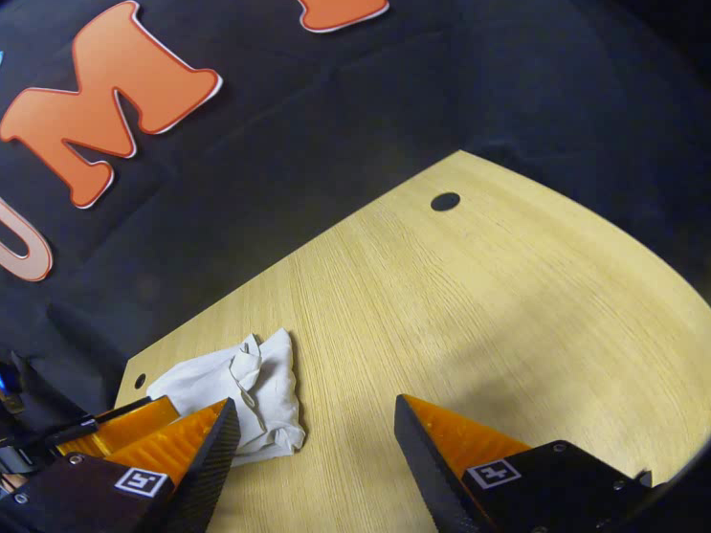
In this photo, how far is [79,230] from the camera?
40.7 centimetres

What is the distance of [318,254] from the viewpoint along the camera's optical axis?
0.571 metres

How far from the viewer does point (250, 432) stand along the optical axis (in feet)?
0.951

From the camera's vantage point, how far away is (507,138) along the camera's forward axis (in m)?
0.546

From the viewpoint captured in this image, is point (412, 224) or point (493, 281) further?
point (412, 224)

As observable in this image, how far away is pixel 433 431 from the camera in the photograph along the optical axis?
0.339 ft

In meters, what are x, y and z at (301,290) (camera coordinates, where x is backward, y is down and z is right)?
(-0.511, 0.046, -0.090)

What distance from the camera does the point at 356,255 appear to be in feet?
1.648

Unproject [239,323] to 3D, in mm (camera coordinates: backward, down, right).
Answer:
(-536, 123, -216)

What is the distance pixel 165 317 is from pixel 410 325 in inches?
24.08

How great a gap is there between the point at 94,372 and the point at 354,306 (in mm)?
843

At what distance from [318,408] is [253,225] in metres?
0.394

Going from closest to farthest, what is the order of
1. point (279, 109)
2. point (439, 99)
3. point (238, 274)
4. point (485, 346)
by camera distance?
1. point (485, 346)
2. point (279, 109)
3. point (439, 99)
4. point (238, 274)

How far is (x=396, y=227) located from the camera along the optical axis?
1.652ft

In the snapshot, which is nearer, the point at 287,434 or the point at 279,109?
the point at 287,434

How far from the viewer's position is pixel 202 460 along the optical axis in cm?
7.6

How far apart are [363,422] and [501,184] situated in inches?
17.12

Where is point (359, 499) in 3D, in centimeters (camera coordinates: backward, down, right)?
(-21.6, 25.7, 1.7)

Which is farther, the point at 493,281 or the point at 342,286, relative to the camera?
the point at 342,286

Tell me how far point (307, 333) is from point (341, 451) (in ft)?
0.659

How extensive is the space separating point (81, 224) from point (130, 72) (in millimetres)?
340

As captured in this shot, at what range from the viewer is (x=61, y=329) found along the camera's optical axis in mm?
528

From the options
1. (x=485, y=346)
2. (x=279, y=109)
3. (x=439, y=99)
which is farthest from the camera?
(x=439, y=99)
